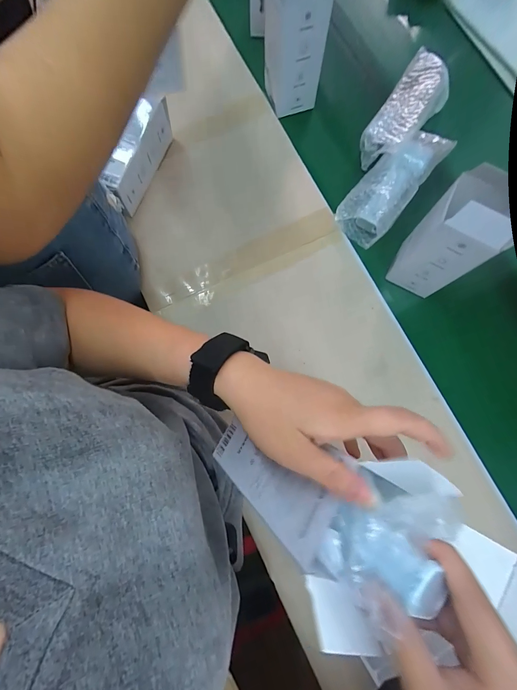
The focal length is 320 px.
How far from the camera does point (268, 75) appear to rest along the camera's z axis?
1.773 feet

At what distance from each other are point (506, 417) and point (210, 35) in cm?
84.2

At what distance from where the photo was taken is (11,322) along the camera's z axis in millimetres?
207

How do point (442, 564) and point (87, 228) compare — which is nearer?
point (442, 564)

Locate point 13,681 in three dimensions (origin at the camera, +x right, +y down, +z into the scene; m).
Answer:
(-0.088, 0.121, 0.114)

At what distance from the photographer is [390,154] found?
19.29 inches

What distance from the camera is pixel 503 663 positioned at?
0.144 meters

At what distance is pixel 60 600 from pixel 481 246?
0.458 metres

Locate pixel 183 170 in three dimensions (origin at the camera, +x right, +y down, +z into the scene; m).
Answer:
(-0.126, -0.292, 0.531)

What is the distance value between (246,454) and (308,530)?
0.319 feet

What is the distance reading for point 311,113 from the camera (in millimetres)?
587

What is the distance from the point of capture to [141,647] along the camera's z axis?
0.472ft

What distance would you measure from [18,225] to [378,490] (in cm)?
27.7

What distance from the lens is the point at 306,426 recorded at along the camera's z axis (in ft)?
0.635

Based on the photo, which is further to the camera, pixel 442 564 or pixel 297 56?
pixel 297 56

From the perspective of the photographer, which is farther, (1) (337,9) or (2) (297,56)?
(1) (337,9)

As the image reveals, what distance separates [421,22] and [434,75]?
341mm

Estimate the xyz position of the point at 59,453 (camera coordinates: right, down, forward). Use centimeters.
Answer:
(-9.3, 5.1, 14.8)

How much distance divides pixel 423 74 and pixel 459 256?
0.342 m

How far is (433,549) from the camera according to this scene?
6.98 inches

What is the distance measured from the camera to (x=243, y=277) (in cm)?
50.5

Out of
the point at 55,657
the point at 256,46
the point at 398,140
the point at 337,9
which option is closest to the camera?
the point at 55,657

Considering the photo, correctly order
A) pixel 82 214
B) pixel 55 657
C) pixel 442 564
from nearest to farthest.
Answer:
pixel 55 657
pixel 442 564
pixel 82 214
